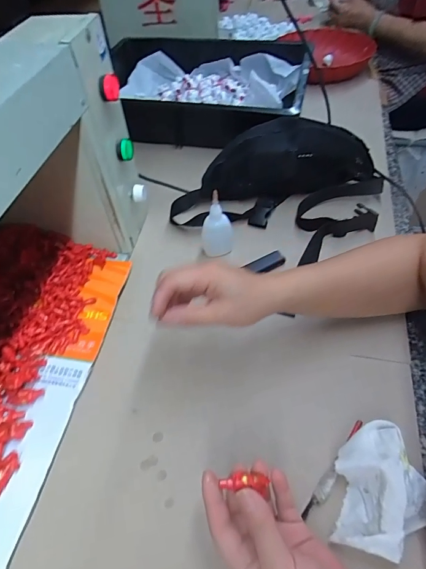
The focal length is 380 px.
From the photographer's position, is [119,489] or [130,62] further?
[130,62]

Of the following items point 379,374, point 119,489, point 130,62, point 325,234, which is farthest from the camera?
point 130,62

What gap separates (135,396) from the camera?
43.1 centimetres

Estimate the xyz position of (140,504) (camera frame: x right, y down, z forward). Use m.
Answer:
(-0.068, 0.208, 0.358)

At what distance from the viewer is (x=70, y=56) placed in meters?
0.379

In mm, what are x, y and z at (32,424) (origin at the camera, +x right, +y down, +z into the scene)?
(-192, 149, 403)

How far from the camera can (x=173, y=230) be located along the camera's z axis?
2.025 ft

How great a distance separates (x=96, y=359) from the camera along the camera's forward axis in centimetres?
45.3

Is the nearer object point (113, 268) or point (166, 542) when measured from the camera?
point (166, 542)

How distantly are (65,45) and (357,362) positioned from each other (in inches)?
18.16

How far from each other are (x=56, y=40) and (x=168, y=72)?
66.4cm

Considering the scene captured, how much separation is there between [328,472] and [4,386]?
1.143 ft

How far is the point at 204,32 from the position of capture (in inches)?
47.75

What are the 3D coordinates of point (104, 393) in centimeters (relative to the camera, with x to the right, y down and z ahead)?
(-12.3, 12.3, 42.9)

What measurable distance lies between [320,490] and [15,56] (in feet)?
1.621

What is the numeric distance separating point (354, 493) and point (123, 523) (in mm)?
214

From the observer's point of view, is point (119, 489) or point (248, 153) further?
point (248, 153)

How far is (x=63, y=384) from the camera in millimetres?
434

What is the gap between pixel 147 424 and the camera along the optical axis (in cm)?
41.1

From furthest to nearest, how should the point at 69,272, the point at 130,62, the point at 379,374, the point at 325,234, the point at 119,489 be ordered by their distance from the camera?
1. the point at 130,62
2. the point at 325,234
3. the point at 69,272
4. the point at 379,374
5. the point at 119,489

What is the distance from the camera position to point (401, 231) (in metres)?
0.593

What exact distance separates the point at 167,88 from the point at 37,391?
2.596 ft

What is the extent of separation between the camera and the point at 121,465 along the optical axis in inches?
14.94
